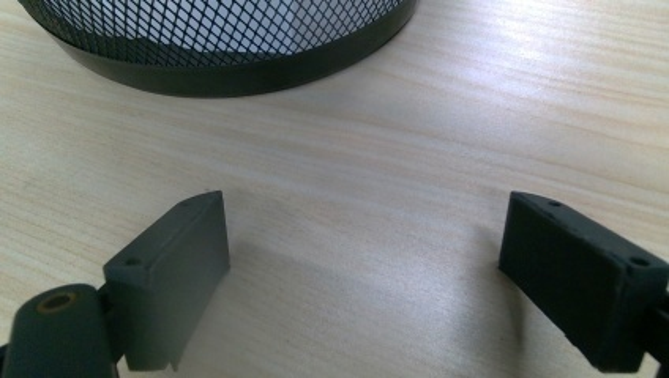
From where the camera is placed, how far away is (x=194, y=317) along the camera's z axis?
7.2cm

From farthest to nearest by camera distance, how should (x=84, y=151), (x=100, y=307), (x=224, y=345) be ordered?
(x=84, y=151)
(x=224, y=345)
(x=100, y=307)

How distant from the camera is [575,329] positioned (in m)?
0.072

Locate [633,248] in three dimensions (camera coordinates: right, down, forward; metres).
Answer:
(0.057, 0.011, 0.065)

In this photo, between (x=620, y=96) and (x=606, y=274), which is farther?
(x=620, y=96)

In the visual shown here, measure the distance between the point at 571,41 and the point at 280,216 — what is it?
0.153m

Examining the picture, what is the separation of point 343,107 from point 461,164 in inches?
1.94

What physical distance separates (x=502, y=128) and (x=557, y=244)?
6.8cm

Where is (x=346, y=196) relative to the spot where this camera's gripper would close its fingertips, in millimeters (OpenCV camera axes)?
(-5, -4, 3)

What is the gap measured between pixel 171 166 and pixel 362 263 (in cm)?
7.4

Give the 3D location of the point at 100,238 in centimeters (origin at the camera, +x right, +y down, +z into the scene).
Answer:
(-7.3, 1.6, 10.7)

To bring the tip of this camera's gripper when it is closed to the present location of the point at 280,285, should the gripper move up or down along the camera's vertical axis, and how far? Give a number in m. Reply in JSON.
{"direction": "down", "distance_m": 0.022}

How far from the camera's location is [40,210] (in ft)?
0.365

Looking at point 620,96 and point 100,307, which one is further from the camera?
point 620,96

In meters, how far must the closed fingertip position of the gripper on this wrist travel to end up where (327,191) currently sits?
0.013

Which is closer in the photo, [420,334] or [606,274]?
[606,274]

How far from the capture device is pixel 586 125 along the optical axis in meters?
0.131

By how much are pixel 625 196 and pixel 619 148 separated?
0.068 feet

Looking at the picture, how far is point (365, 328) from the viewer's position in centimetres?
9.6

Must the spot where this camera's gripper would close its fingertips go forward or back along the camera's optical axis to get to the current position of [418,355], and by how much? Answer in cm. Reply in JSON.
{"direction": "back", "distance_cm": 2.0}

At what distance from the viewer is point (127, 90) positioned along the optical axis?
137mm

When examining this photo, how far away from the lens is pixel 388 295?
0.328 ft

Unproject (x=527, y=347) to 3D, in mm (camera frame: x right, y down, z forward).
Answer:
(53, 44, 94)

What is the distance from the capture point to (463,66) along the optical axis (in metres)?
0.146

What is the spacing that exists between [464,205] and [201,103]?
0.345 ft

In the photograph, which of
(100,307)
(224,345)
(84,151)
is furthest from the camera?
(84,151)

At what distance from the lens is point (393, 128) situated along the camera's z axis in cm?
12.9
